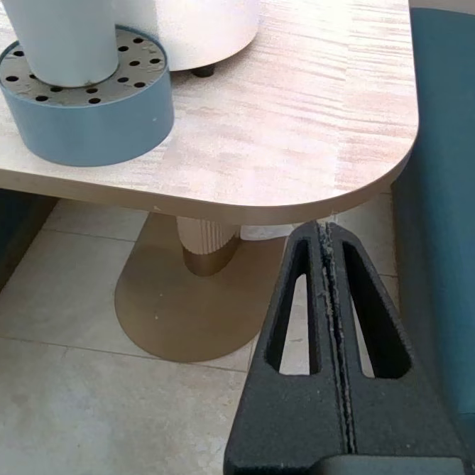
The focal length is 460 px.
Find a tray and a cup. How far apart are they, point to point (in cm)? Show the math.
Tray: at (86, 106), depth ≈ 30.2 cm
Cup: at (62, 39), depth ≈ 29.0 cm
Difference in the image plane ≈ 4.1 cm
Depth difference = 30.2 - 29.0 = 1.2 cm
Distance = √(difference in the image plane² + depth difference²) = √(4.1² + 1.2²) = 4.3 cm
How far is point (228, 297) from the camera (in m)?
1.128
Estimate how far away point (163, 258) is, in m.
1.195
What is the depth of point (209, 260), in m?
1.138
